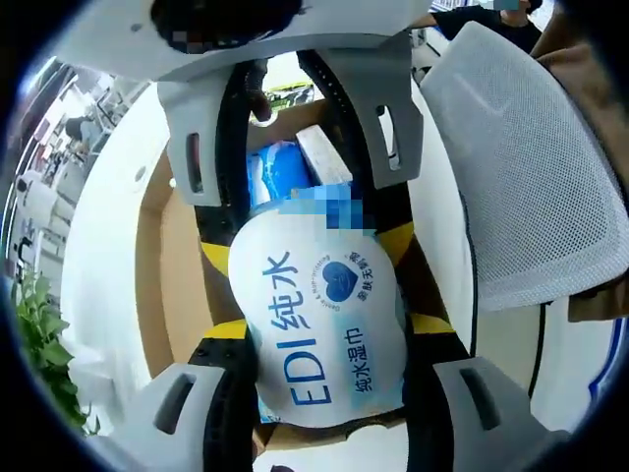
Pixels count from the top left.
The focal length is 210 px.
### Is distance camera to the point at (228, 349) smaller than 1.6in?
No

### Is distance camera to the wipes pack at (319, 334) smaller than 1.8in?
No

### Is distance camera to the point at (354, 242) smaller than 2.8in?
No

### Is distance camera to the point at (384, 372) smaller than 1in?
No

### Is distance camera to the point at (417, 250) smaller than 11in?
Yes

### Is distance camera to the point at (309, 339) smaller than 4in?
Yes

